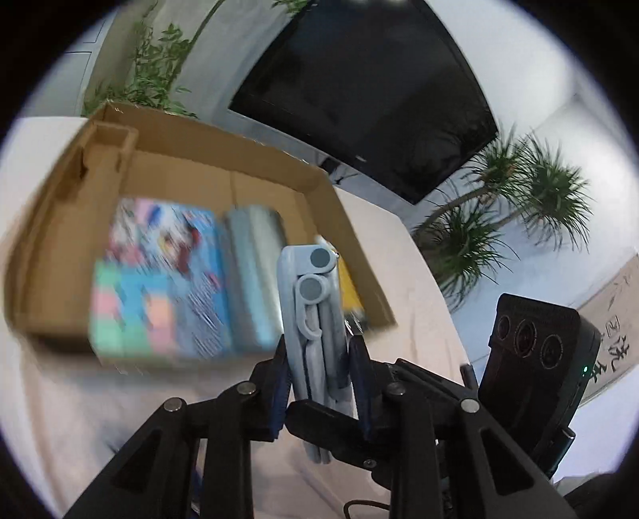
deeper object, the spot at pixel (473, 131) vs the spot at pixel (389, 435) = the spot at pixel (473, 131)
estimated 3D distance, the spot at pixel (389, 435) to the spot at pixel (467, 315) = 1.762 meters
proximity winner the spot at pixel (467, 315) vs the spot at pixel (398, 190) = the spot at pixel (398, 190)
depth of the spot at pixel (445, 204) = 1.335 meters
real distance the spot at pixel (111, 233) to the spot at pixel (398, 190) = 1.184 meters
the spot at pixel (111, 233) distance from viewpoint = 0.168 meters
